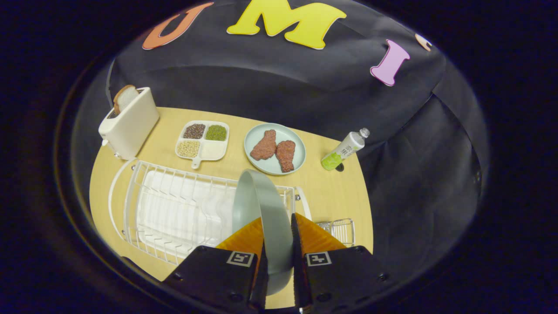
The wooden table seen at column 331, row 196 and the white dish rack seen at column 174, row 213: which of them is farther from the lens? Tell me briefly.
the wooden table
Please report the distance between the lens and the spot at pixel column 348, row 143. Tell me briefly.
37.9 cm.
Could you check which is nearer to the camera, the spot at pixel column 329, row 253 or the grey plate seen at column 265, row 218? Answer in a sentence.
It's the spot at pixel column 329, row 253.
